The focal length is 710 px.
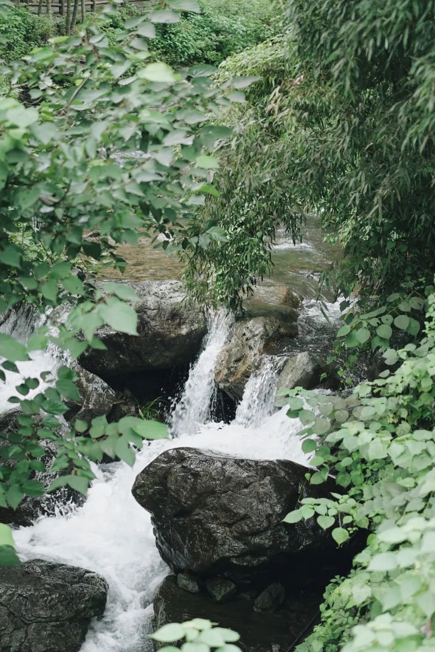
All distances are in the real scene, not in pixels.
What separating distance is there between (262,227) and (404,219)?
1561 mm

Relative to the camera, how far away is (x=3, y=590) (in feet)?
19.7

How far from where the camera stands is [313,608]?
6235 millimetres

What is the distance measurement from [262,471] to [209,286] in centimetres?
260

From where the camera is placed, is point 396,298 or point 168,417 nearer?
point 396,298

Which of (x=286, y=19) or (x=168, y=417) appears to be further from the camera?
(x=168, y=417)

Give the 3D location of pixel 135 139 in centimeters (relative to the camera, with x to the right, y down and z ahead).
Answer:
(-31, -71, 269)

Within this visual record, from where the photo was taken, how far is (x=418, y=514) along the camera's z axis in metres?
3.52

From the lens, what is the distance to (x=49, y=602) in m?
6.01

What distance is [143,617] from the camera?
21.2ft

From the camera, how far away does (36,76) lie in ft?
10.4

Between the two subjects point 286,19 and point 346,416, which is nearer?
point 346,416

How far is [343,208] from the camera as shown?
5973 millimetres

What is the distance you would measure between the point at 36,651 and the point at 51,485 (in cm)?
404

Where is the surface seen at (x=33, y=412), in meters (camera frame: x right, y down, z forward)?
(-0.81, 0.38, 3.10)

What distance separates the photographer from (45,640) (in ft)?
19.2

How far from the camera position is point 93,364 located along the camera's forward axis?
9.31 meters

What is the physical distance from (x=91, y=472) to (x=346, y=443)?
1.42m

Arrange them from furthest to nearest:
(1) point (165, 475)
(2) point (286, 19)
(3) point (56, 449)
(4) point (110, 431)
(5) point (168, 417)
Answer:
(5) point (168, 417) → (3) point (56, 449) → (1) point (165, 475) → (2) point (286, 19) → (4) point (110, 431)

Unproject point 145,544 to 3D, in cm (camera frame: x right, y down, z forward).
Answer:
(-75, 229, 740)

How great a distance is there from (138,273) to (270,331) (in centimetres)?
273

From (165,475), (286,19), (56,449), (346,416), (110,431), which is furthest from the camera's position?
(56,449)

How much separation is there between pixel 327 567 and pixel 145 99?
504 centimetres
